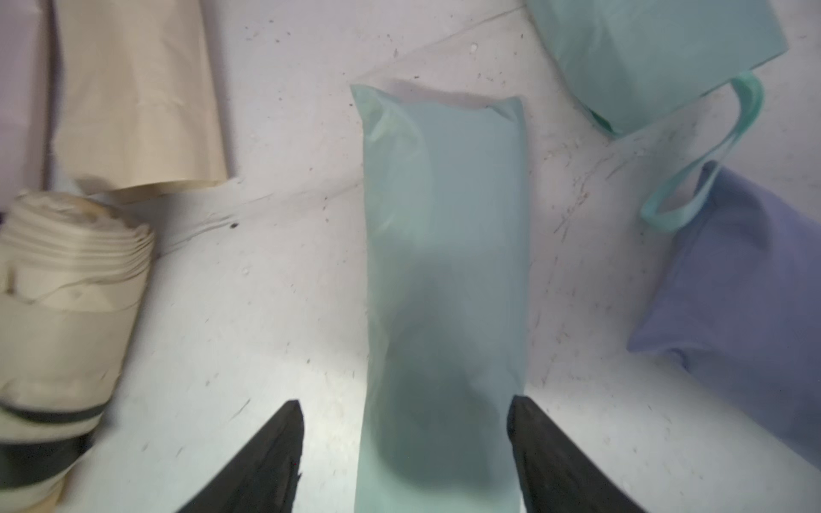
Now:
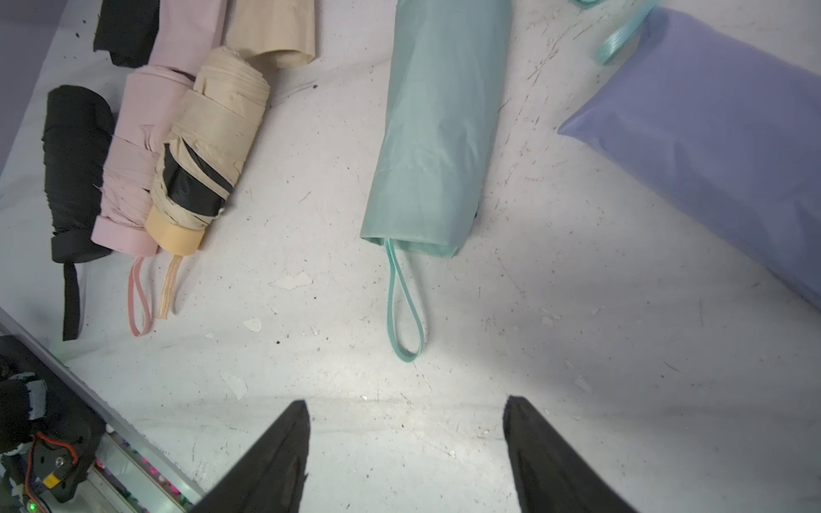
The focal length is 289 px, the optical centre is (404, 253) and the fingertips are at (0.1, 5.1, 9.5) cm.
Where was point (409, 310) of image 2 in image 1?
out of view
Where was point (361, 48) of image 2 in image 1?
[303, 167]
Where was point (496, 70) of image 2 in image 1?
[525, 241]
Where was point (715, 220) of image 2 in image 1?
out of view
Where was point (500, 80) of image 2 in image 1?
[525, 245]
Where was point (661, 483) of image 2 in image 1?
out of view
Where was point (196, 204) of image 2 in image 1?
[35, 471]
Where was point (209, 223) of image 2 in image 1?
[68, 473]
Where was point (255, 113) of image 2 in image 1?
[129, 290]
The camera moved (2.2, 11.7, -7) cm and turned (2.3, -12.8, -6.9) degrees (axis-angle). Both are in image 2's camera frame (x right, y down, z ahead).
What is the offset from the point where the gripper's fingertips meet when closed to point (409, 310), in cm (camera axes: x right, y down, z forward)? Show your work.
In image 1: out of view, so can't triangulate
Estimated depth ~ 19.7 cm
Right of the camera ~ 0.3 cm
Down from the camera ~ 3.6 cm
Offset = (right, down, depth) - fingertips = (0.3, 3.6, 19.7) - (0.1, 5.1, 9.5) = (0.2, -1.5, 10.2) cm
If I closed now, would that point be between the fingertips? no
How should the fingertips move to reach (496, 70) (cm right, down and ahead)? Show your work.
In image 1: (525, 241)
Lens distortion: small
Without the rotation = (525, 241) rotated by (-2.3, 12.8, 6.9) degrees = (610, 273)
Disparity in y = 273 - 70 = 203 px
Pixels from centre = 273 - 253 = 20 px
Depth = (focal length * move down - pixels from centre * move ahead) / disparity = (289 * 11.7 - 20 * (-7)) / 203 = (3381.3 - (-140)) / 203 = 3521.3 / 203 = 17.3 cm
Right of the camera ~ 5.5 cm
Down from the camera ~ -10.3 cm
Offset = (right, down, depth) - fingertips = (5.5, -10.3, 17.3) - (0.1, 5.1, 9.5) = (5.4, -15.4, 7.8) cm
If I closed now, would that point be between the fingertips? no
